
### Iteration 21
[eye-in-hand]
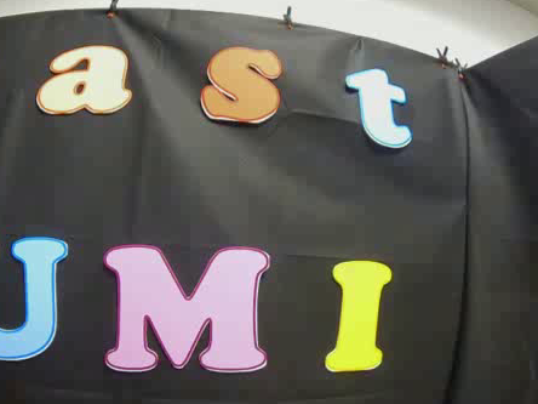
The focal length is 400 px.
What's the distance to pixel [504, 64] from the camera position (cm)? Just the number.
103.7

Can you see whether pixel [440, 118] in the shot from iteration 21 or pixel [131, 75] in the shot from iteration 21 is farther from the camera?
pixel [440, 118] in the shot from iteration 21


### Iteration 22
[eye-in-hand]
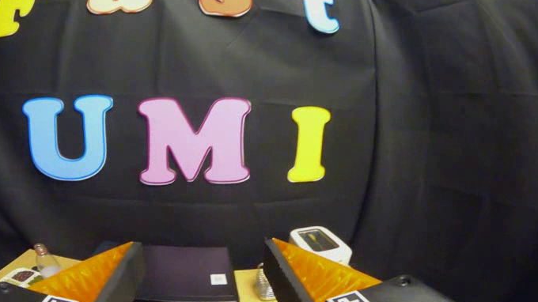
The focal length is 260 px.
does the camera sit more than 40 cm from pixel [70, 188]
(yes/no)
Yes.

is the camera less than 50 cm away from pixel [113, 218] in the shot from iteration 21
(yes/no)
No.


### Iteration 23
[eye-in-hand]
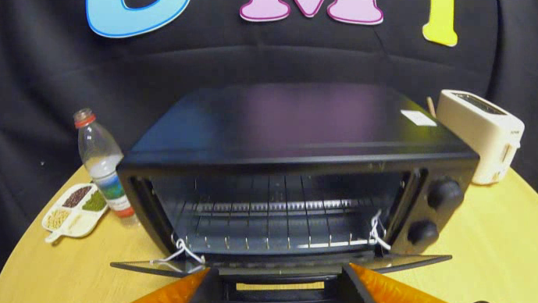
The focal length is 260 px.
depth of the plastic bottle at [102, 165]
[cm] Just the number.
29.9

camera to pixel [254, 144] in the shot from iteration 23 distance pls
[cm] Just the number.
21.0

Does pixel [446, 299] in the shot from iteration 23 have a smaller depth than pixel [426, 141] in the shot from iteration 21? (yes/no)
Yes.


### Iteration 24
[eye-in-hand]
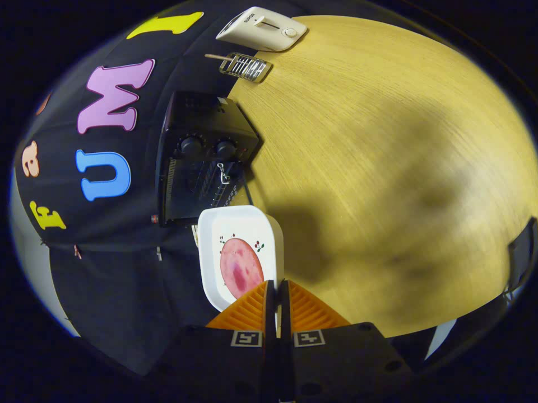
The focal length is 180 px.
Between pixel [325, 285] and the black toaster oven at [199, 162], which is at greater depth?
black toaster oven at [199, 162]


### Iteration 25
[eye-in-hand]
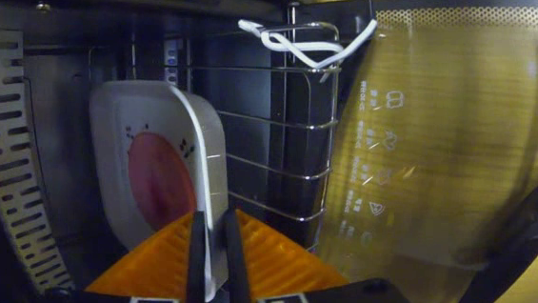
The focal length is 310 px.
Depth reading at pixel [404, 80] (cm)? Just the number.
15.7

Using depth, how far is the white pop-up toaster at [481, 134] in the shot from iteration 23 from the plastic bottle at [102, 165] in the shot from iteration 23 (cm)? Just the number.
65.4

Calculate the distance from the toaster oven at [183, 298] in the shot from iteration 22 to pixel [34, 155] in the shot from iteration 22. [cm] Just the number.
71.6


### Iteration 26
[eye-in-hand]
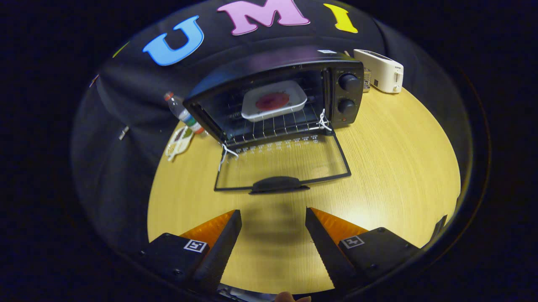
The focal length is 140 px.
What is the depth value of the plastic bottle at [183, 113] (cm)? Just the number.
32.3

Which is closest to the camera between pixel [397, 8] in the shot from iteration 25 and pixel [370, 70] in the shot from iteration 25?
pixel [397, 8] in the shot from iteration 25

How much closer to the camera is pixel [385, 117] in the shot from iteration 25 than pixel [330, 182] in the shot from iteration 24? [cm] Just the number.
7.8

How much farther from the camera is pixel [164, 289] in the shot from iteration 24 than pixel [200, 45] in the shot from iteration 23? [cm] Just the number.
21.3

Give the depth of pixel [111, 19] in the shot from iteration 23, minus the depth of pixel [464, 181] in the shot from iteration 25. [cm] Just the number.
30.5

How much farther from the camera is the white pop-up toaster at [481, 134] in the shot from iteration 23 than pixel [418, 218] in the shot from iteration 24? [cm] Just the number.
22.1

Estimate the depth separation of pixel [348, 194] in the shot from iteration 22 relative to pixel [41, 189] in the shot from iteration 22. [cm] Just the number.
44.6

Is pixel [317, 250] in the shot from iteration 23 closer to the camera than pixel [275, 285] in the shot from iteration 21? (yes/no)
Yes.

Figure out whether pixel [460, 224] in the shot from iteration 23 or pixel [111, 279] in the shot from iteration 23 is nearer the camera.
pixel [111, 279] in the shot from iteration 23

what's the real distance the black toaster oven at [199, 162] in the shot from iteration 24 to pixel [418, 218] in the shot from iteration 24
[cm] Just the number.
36.2

